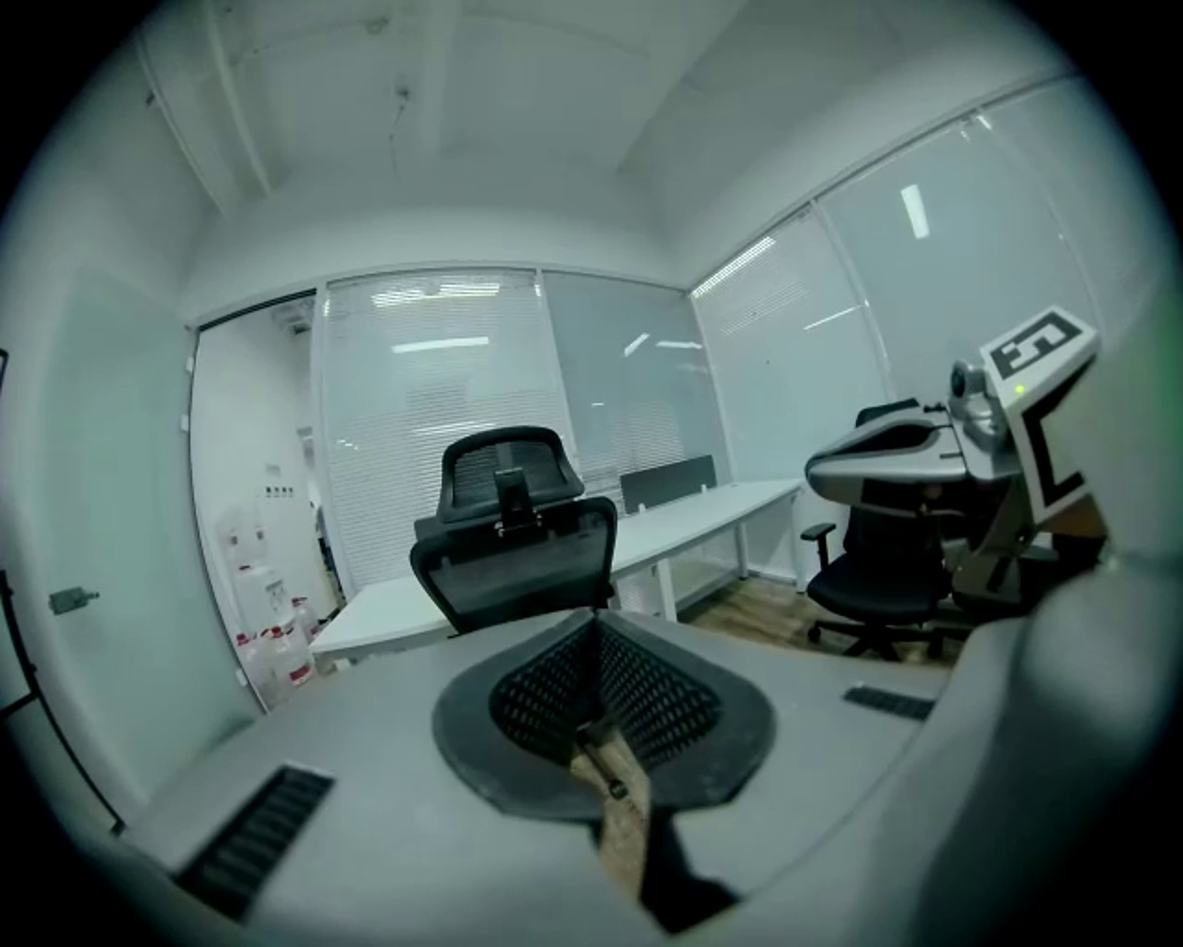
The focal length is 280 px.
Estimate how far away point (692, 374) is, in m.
2.051
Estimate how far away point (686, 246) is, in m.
1.968
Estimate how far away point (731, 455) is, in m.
2.123
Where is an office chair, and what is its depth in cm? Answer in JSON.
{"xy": [520, 541], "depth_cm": 62.0}
